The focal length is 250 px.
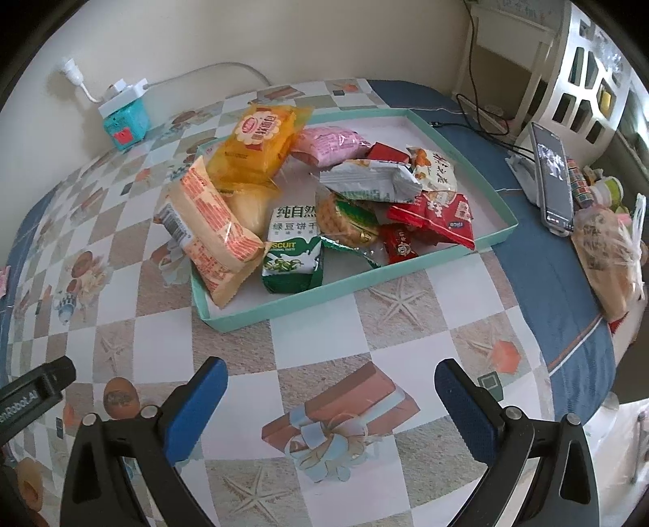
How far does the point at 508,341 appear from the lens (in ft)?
0.549

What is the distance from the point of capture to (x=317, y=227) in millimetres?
178

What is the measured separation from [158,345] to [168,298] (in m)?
0.042

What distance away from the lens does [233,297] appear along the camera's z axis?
183 mm

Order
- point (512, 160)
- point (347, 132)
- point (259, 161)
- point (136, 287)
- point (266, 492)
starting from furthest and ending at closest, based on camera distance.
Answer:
point (512, 160) → point (347, 132) → point (136, 287) → point (259, 161) → point (266, 492)

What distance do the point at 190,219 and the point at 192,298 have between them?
0.072 metres

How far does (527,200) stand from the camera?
247mm

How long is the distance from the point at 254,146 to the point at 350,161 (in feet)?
0.238

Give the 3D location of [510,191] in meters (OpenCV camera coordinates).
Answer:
(0.244, -0.127, 0.251)

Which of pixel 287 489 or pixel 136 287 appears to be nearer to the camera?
pixel 287 489

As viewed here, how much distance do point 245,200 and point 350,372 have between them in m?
0.148

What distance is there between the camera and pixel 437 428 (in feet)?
0.457

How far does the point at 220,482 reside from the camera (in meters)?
0.120

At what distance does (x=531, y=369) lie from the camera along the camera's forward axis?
0.506ft

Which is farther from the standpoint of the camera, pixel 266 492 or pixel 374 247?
pixel 374 247

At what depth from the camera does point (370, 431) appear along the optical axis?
0.140 meters

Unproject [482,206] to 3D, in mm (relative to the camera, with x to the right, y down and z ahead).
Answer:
(168, -86, 225)
